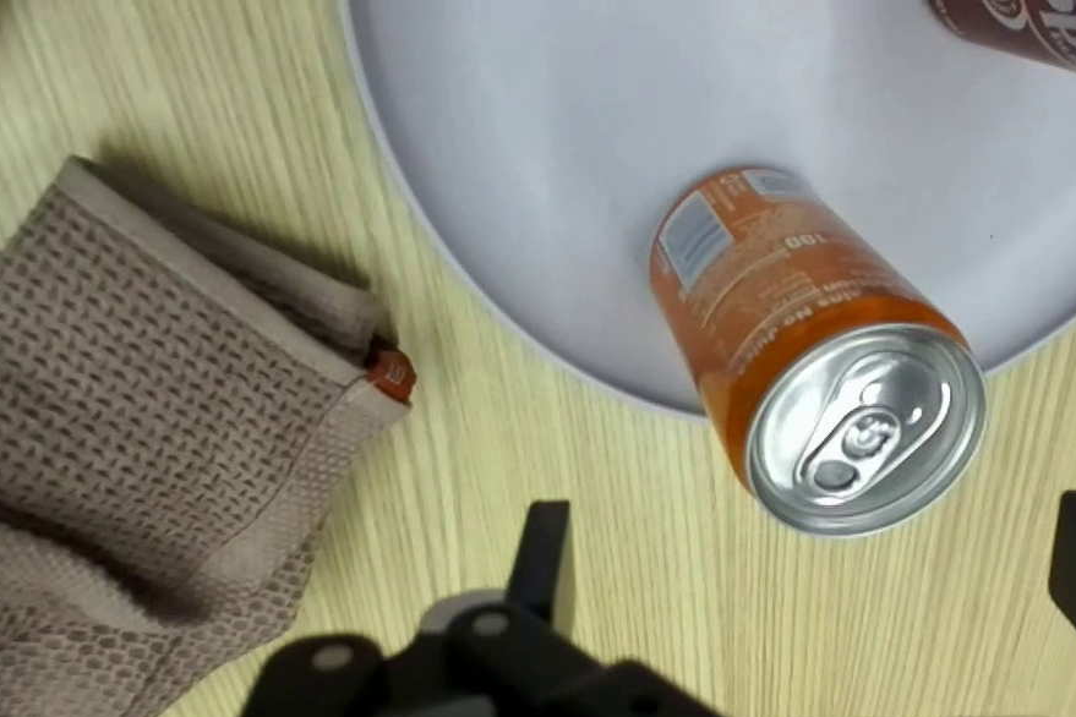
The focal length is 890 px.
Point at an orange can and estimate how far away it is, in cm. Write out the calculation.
Pixel: (836, 371)
Edge pixels: (719, 437), (890, 266)
Span in pixels = sqrt((890 - 719)^2 + (437 - 266)^2) = 242 px
Real span: about 5.3 cm
Depth = focal length * real span / span in pixels = 890 * 5.3 / 242 = 19.5 cm
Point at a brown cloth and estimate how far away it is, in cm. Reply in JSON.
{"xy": [118, 401], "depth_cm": 22.3}
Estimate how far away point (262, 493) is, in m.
0.248
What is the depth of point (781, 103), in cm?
25.2
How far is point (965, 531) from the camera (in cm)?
36.1
